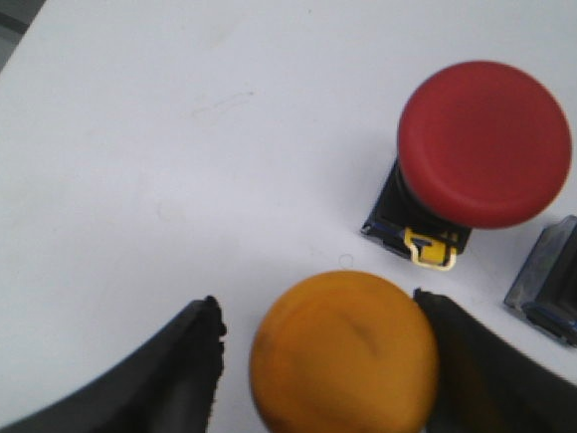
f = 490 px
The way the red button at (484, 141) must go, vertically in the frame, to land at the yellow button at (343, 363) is down.
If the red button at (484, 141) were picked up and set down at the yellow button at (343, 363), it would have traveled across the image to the left.
